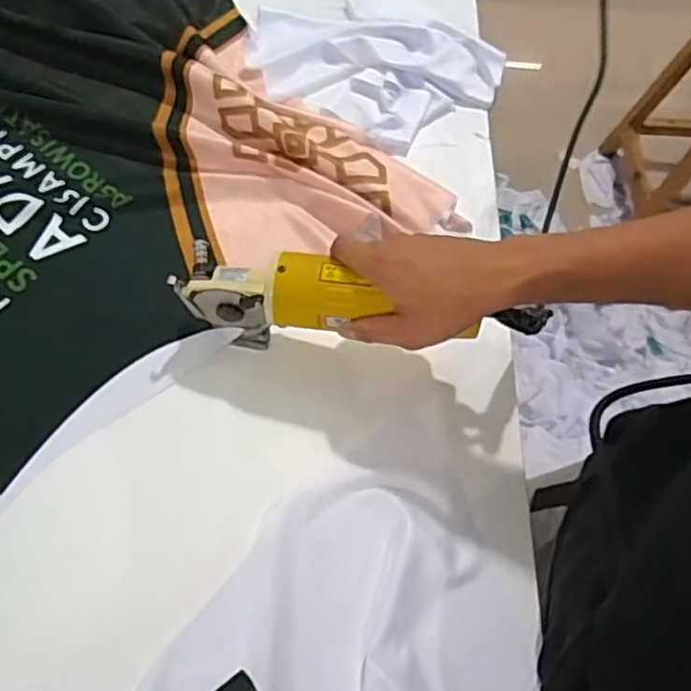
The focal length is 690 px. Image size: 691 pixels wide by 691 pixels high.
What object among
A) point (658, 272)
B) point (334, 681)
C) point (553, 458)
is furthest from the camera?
point (553, 458)

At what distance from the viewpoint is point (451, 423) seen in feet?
1.964

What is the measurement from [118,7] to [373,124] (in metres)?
0.321

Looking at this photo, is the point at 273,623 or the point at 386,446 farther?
the point at 386,446

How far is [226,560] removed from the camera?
537mm

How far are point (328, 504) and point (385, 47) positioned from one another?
0.501 meters

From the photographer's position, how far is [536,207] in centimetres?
179.3

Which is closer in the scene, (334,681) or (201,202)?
(334,681)

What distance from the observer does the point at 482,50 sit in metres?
0.787

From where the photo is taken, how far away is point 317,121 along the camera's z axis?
0.722 m

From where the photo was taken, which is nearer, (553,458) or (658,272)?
(658,272)

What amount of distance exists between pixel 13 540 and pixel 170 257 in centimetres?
28.9

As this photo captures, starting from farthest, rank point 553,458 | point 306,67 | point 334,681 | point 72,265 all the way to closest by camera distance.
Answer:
point 553,458 > point 306,67 > point 72,265 > point 334,681

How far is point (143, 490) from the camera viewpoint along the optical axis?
559mm

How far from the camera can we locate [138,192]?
682 mm

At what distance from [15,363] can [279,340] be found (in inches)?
9.24

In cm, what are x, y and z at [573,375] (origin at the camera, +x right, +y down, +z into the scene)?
(47.7, 6.6, 148.6)

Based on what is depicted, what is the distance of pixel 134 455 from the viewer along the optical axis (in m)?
0.569

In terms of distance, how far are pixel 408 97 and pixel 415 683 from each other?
1.854 feet

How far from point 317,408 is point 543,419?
0.939 m

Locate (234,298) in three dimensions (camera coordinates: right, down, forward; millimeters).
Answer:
(-92, -38, 567)

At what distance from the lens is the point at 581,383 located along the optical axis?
1.484 metres

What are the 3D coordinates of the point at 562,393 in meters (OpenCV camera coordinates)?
(0.448, 0.102, 1.466)
